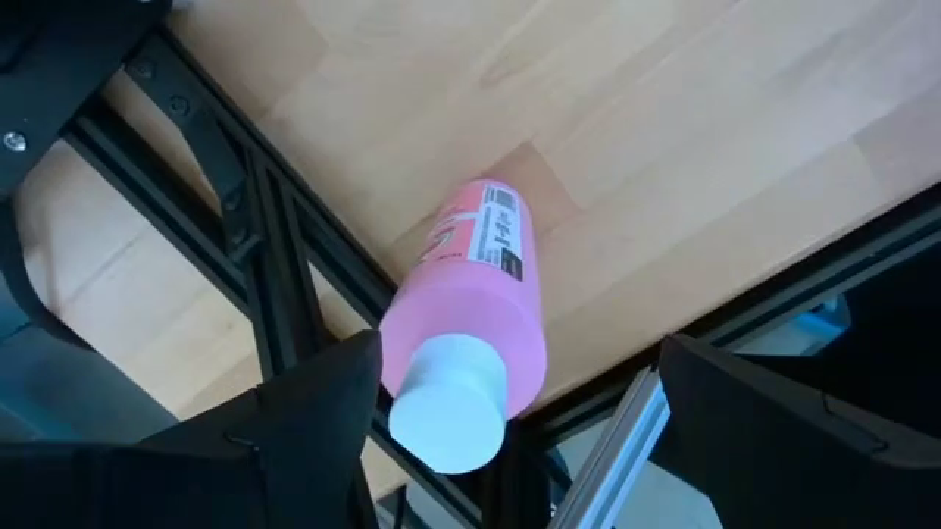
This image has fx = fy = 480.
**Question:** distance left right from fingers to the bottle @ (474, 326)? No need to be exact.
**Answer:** 1 cm to the left

